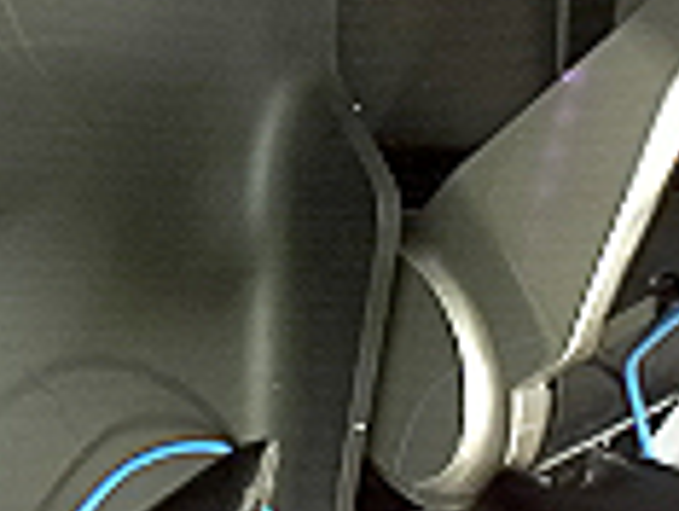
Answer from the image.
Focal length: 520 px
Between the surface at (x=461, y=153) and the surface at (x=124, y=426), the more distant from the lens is the surface at (x=461, y=153).
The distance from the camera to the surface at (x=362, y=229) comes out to 19 centimetres.
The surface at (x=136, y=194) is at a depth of 18 centimetres.
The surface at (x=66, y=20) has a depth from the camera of 16 centimetres.
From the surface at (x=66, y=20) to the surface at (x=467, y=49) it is 21 centimetres.
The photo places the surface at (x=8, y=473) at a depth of 18 centimetres.
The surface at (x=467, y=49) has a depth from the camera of 29 centimetres.
